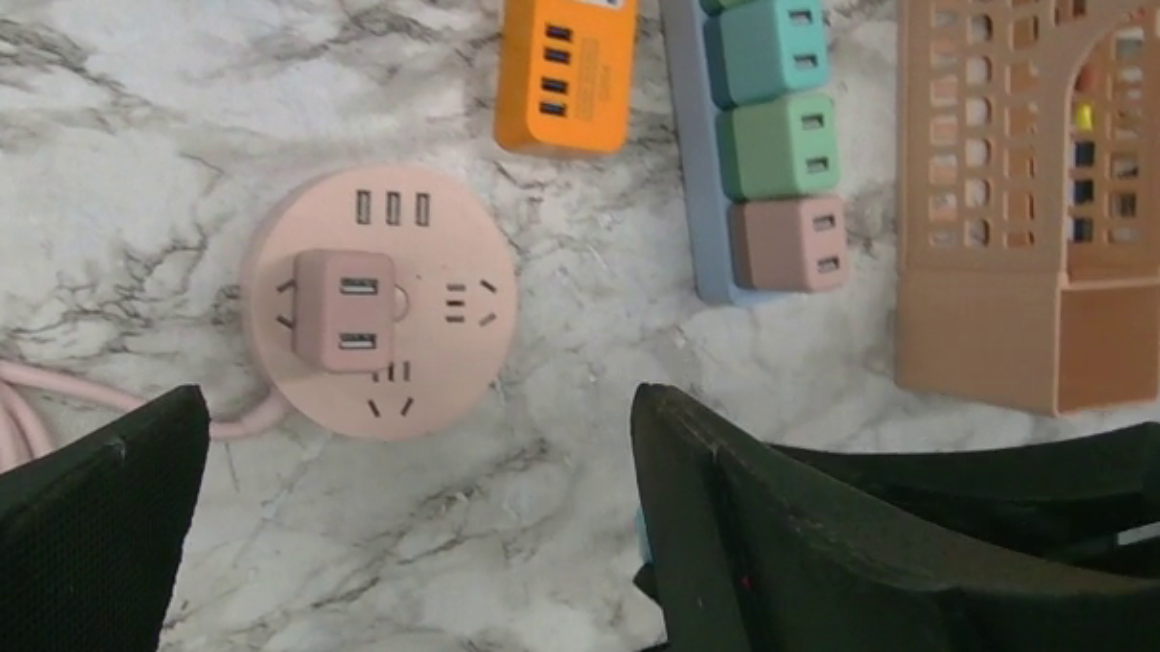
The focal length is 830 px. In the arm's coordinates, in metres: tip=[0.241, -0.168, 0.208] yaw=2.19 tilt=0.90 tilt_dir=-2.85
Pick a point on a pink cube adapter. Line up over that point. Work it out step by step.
Pink cube adapter: at (342, 307)
Going straight down, the gripper lands at: (262, 332)
Offset right in the image ≈ 0.018 m
Offset up in the image ≈ 0.012 m
Image right, in the arm's axes = (cos(yaw), sin(yaw)) = (cos(2.19), sin(2.19)) = (-0.580, 0.814)
Image up, in the arm's axes = (-sin(yaw), cos(yaw)) = (-0.814, -0.580)
Move = offset right * image right + offset up * image up = 0.018 * (-0.580, 0.814) + 0.012 * (-0.814, -0.580) = (-0.020, 0.008) m
New position = tip + move = (0.241, -0.168) + (-0.020, 0.008) = (0.221, -0.160) m
Distance to move = sqrt((-0.020)^2 + 0.008^2) = 0.022 m
Lined up before moving (within 0.02 m)? 0.022 >= 0.02, so no
